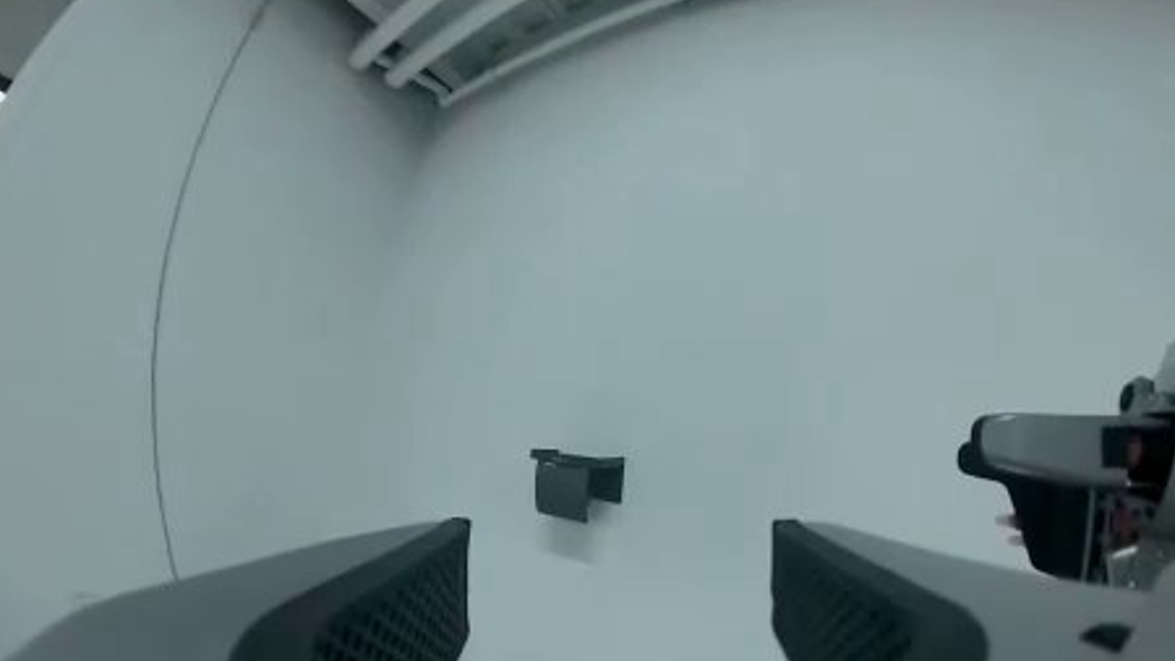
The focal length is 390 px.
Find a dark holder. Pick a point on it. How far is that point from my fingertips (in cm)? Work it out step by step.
Where the fingertips would meet: at (652, 513), depth ≈ 11.0 cm
Dark holder: at (570, 482), depth ≈ 74.3 cm
Ahead = object depth - fingertip depth = 74.3 - 11.0 = 63.3 cm
Right of the fingertips ≈ -11.5 cm
Down from the fingertips ≈ 24.1 cm
Distance = sqrt(ahead^2 + right^2 + down^2) = sqrt(63.3^2 + (-11.5)^2 + 24.1^2) = 68.7 cm
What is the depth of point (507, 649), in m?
0.805
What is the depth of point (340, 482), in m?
1.241
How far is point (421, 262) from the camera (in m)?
1.409
